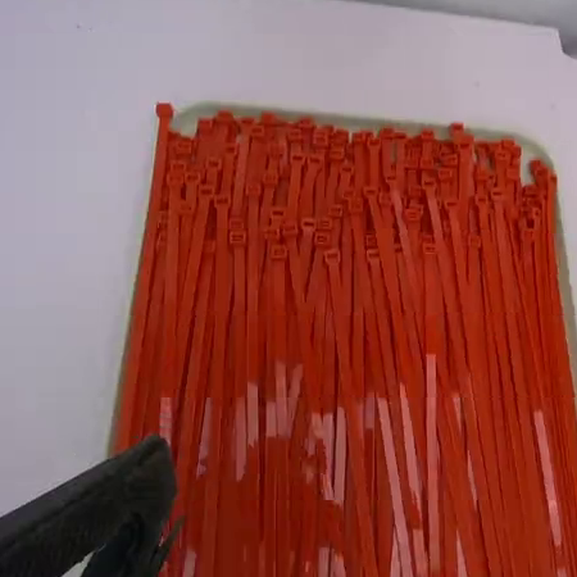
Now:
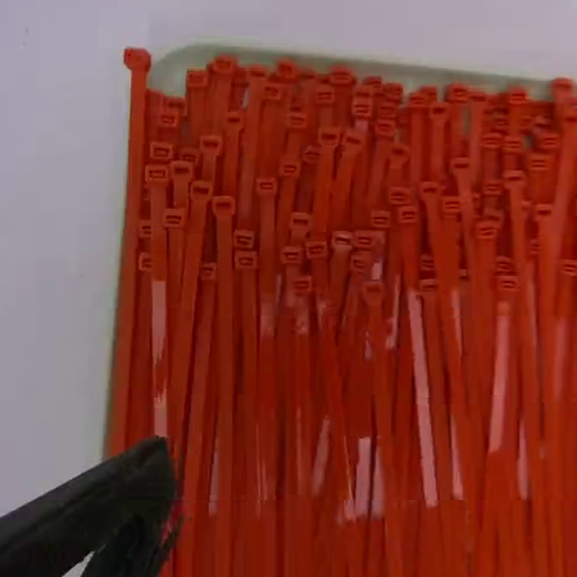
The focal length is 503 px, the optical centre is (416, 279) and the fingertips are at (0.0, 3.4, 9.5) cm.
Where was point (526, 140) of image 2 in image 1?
[435, 162]
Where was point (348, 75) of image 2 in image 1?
[310, 122]
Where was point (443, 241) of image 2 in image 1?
[382, 224]
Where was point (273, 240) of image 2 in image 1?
[257, 227]
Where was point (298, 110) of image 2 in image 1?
[275, 144]
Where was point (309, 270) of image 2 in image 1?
[284, 243]
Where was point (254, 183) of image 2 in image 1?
[244, 188]
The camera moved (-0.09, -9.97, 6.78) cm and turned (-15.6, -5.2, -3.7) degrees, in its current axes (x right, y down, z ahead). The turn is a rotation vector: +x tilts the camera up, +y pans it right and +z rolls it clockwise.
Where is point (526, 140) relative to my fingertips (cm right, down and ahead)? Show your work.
Same point in image 1: (435, 162)
Lens distortion: small
Corrected for the turn = (435, 162) rotated by (15.6, 5.2, 3.7) degrees = (499, 5)
Disparity in y = 5 − 140 = -135 px
Pixels from centre = 5 − 279 = -274 px
Depth = (focal length × move down − pixels from centre × move ahead) ÷ disparity = (503 × (-9.97) − (-274) × 6.78) ÷ (-135) = (-5014.91 − (-1857.72)) ÷ (-135) = -3157.19 ÷ (-135) = 23.4 cm
Right of the camera = (x − centre x) × depth ÷ focal length = (526 − 416) × 23.4 ÷ 503 = 5.1 cm
Down from the camera = (y − centre y) × depth ÷ focal length = (140 − 279) × 23.4 ÷ 503 = -6.5 cm
Offset = (right, down, depth) − fingertips = (5.1, -6.5, 23.4) − (0.0, 3.4, 9.5) = (5.1, -9.9, 13.9) cm
Would the fingertips close on that exact spot? no
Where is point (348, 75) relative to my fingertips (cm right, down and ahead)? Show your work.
Same point in image 1: (310, 122)
Lens distortion: small
Corrected for the turn = (310, 122) rotated by (15.6, 5.2, 3.7) degrees = (362, -49)
Disparity in y = -49 − 75 = -124 px
Pixels from centre = -49 − 279 = -328 px
Depth = (focal length × move down − pixels from centre × move ahead) ÷ disparity = (503 × (-9.97) − (-328) × 6.78) ÷ (-124) = (-5014.91 − (-2223.84)) ÷ (-124) = -2791.07 ÷ (-124) = 22.5 cm
Right of the camera = (x − centre x) × depth ÷ focal length = (348 − 416) × 22.5 ÷ 503 = -3.0 cm
Down from the camera = (y − centre y) × depth ÷ focal length = (75 − 279) × 22.5 ÷ 503 = -9.1 cm
Offset = (right, down, depth) − fingertips = (-3.0, -9.1, 22.5) − (0.0, 3.4, 9.5) = (-3.0, -12.5, 13.0) cm
Would the fingertips close on that exact spot? no
